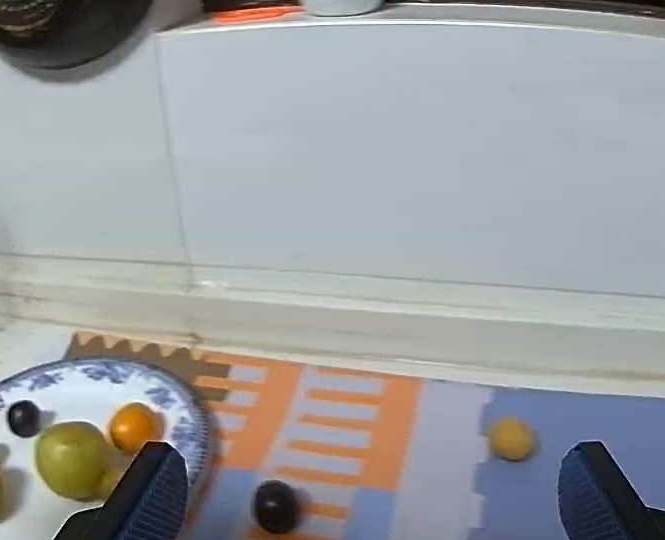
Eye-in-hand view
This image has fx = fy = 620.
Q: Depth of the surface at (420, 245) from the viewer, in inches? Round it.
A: 17 in
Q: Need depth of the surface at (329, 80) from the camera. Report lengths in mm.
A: 393 mm
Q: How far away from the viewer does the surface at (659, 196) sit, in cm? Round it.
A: 37 cm
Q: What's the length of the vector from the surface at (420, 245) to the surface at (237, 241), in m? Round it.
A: 0.14 m
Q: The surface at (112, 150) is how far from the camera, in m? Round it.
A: 0.46 m
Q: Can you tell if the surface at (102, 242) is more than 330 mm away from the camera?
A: yes
